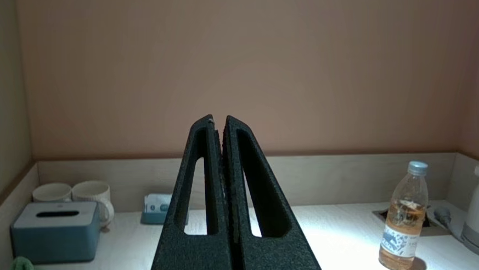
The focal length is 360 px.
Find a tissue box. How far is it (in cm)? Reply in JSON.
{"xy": [55, 229], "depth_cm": 71.7}
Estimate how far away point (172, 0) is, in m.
0.822
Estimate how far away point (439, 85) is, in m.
0.988
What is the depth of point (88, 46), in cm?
83.0
